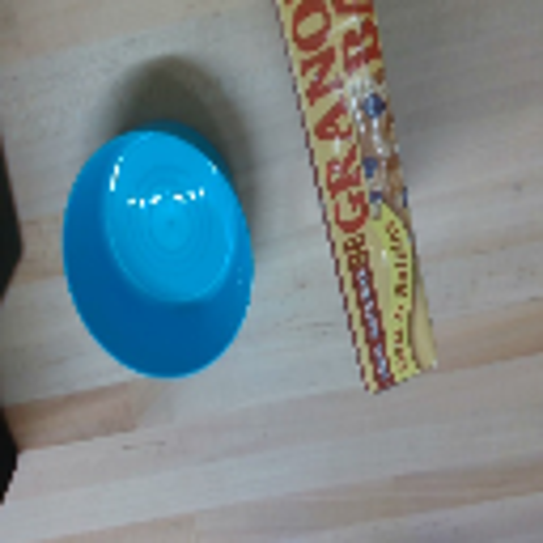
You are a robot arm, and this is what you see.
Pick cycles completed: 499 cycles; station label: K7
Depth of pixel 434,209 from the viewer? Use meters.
I'd estimate 0.341 m.

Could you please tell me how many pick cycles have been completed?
499 cycles

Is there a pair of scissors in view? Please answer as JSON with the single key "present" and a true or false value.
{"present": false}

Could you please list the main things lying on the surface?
Blue bowl, granola bar wrapper

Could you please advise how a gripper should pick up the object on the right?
Gently, across its narrow width

